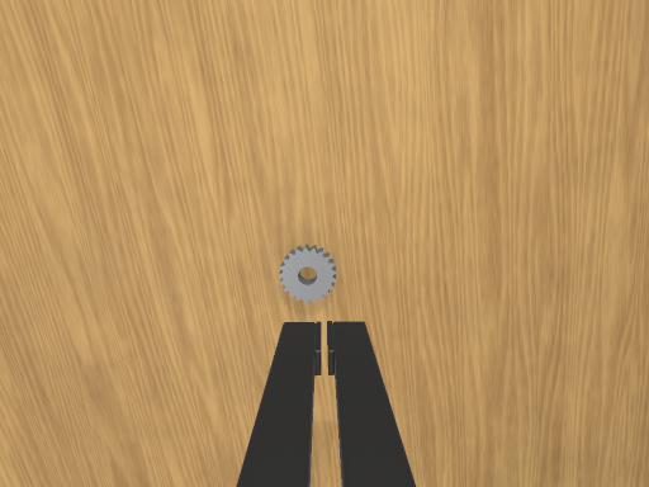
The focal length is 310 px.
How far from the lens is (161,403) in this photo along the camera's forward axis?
24.3cm

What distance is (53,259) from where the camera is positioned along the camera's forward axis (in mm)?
220

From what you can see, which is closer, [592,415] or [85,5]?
[85,5]

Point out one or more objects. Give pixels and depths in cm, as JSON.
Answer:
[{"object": "gear", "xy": [307, 284], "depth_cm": 20.8}]

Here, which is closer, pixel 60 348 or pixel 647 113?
pixel 647 113

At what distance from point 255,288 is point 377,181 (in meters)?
0.111

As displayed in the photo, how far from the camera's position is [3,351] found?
23.7 centimetres

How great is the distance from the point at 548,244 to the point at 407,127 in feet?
0.400

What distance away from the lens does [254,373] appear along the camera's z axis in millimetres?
235

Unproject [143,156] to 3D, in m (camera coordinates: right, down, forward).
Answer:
(-0.117, -0.056, 0.204)

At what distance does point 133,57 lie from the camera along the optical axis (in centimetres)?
19.2

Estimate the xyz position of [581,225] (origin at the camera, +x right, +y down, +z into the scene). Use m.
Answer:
(0.168, -0.012, 0.206)

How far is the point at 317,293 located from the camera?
209 mm

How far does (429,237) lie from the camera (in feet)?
0.690

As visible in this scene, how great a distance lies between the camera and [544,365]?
0.748ft

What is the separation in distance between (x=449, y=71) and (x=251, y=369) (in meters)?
0.240

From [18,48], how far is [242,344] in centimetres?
23.4

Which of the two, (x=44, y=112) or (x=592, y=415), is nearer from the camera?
(x=44, y=112)
